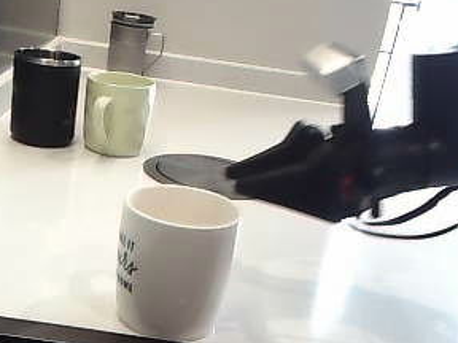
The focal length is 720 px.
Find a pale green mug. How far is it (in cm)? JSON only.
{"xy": [118, 113], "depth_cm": 87.3}
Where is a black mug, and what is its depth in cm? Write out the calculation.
Pixel: (43, 97)
Opposite edges: (11, 95), (76, 101)
Size in the image = sqrt((76 - 11)^2 + (101 - 95)^2) = 65 px
True size ≈ 8.0 cm
Distance = focal length * true size / size in the image = 720 * 8.0 / 65 = 88.6 cm
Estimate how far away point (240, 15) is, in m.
1.353
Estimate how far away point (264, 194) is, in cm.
59.4
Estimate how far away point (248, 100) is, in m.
1.323
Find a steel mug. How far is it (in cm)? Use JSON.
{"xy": [134, 43], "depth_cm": 129.3}
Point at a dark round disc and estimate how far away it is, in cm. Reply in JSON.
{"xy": [190, 170], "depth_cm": 88.7}
